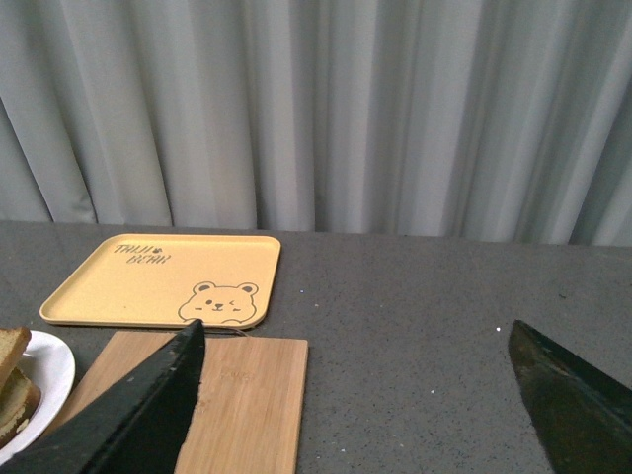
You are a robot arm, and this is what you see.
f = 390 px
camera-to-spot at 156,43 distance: 589 millimetres
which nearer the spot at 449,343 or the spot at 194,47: the spot at 449,343
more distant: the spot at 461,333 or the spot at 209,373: the spot at 461,333
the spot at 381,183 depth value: 701 millimetres
